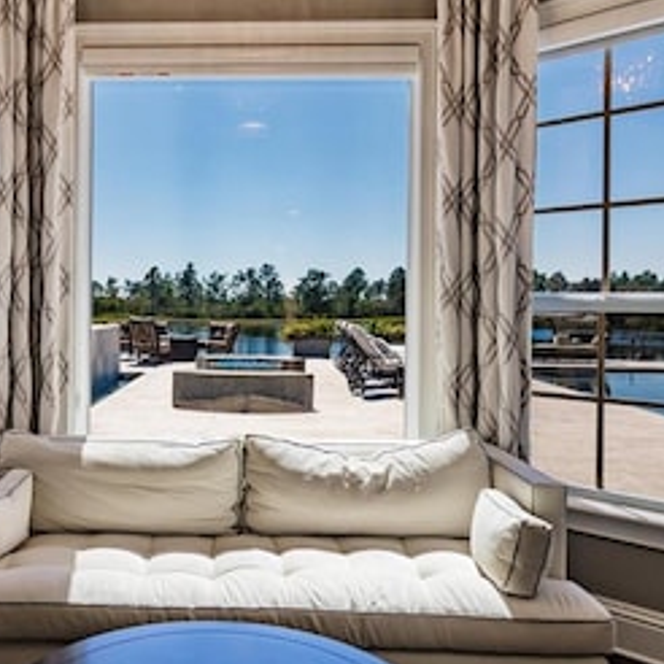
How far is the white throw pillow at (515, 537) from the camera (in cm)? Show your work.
Endpoints: (507, 494), (507, 596)
Physical size ≈ 28.7 cm
Size in pixels = 596 - 494 = 102 px
Focal length ≈ 780 px
Depth = focal length × physical size / size in pixels = 780 × 28.7 / 102 = 219.5 cm
